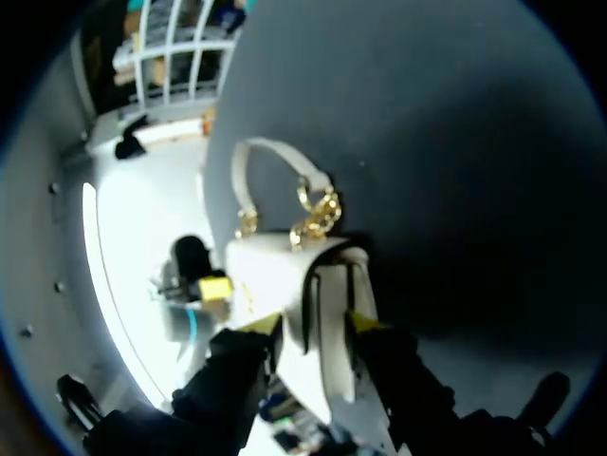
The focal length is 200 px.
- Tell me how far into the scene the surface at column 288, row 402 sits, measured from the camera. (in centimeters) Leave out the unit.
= 198.4
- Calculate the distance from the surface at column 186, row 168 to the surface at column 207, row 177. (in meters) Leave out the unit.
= 2.329
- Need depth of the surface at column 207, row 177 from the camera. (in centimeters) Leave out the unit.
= 59.1
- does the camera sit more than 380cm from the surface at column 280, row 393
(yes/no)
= No
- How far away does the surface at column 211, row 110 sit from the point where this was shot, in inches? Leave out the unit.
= 97.6
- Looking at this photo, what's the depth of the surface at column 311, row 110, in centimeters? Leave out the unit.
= 11.6
